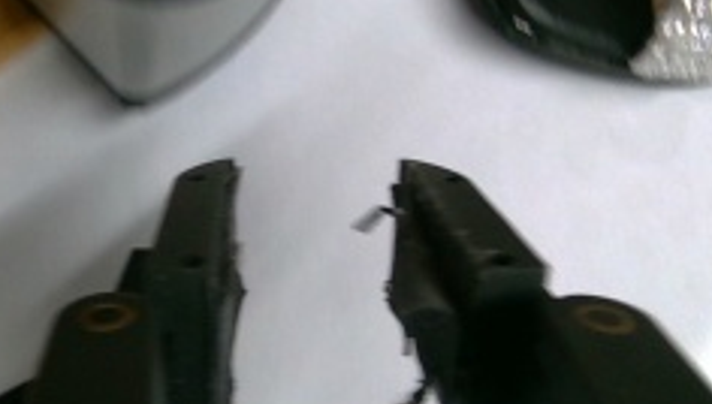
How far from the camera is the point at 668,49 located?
0.598 ft

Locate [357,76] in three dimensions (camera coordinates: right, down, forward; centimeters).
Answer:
(0.0, -3.4, 17.8)

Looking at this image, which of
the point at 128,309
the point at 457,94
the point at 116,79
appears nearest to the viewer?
the point at 128,309

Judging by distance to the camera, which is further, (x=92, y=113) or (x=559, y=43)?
(x=559, y=43)

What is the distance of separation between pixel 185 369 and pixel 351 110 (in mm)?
112

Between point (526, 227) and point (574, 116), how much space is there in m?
0.038

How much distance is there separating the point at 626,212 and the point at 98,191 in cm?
14.6

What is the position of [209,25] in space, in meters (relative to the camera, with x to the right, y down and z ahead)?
(-0.030, -0.037, 0.132)

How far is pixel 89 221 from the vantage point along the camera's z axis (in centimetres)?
14.9

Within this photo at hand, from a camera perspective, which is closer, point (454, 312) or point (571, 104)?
point (454, 312)

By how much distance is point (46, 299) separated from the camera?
14.3 cm

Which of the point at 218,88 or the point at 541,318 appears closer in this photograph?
the point at 541,318

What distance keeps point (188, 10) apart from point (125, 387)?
0.273 feet

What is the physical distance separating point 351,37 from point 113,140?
0.229 feet

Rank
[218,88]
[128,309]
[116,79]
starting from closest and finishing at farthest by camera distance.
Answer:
[128,309] → [116,79] → [218,88]

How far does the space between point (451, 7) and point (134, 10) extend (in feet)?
0.341

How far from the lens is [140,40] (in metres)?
0.125

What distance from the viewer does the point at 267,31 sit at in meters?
0.171

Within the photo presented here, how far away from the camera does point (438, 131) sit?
18.3cm

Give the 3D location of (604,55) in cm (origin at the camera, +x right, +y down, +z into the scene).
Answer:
(6.6, -4.0, 18.7)

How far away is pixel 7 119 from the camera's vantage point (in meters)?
0.146

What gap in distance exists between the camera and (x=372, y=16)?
182 millimetres

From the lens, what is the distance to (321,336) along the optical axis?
16.3 cm
